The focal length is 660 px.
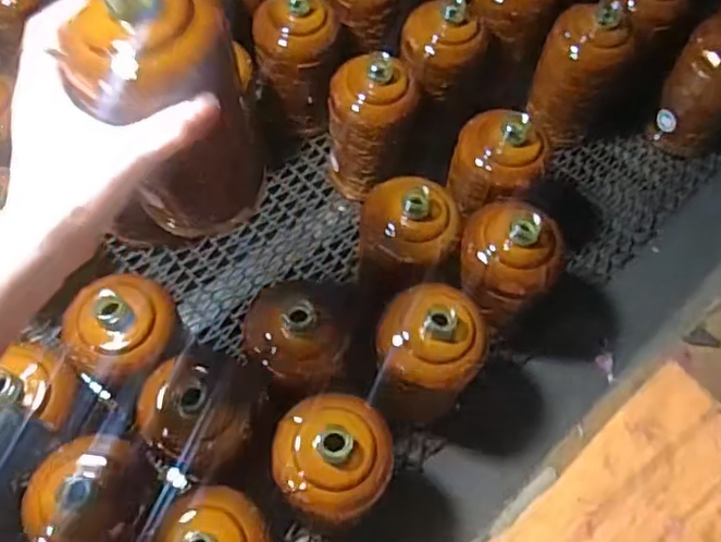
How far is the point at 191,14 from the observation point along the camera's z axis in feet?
1.15

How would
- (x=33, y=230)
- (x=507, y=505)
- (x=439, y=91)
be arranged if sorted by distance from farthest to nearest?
(x=439, y=91)
(x=507, y=505)
(x=33, y=230)

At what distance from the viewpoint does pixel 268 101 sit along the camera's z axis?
812 mm

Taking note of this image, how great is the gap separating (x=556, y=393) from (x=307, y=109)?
44.0cm

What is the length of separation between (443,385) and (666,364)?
1.010 ft

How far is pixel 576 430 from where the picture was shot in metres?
0.68

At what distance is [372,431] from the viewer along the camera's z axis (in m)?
0.50

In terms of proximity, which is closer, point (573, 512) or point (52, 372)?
point (52, 372)

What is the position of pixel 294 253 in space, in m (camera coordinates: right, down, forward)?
(-0.076, -0.021, 0.752)

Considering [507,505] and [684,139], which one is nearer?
[507,505]

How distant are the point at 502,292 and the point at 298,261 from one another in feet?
0.84

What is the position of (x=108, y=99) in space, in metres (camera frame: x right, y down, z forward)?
(-0.136, -0.093, 0.352)

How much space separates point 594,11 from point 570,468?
475mm

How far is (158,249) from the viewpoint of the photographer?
0.74 m

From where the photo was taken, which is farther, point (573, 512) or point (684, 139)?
point (684, 139)

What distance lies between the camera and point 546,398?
69.0 centimetres

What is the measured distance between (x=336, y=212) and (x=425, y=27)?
22.9 cm

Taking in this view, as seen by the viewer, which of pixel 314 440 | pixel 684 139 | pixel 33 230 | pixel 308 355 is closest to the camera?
pixel 33 230

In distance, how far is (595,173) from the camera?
2.713 ft

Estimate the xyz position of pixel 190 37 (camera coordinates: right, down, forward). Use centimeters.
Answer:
(-9.2, -12.7, 35.5)

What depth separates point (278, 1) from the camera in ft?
2.28

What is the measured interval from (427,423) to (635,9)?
530mm

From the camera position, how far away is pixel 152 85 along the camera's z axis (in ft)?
1.16
